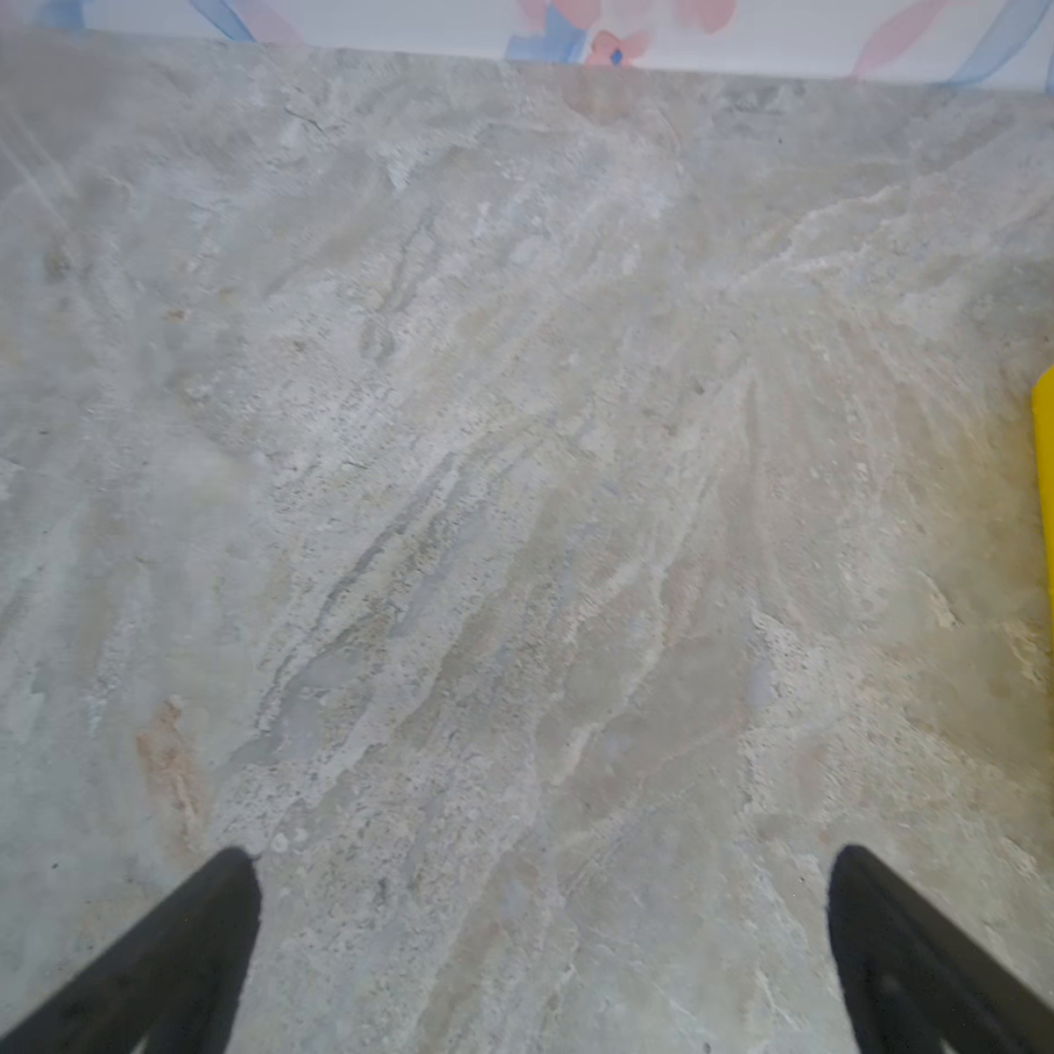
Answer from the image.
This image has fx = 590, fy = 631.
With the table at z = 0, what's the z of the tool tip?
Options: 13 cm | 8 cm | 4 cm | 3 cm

13 cm

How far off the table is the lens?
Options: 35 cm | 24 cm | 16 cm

24 cm

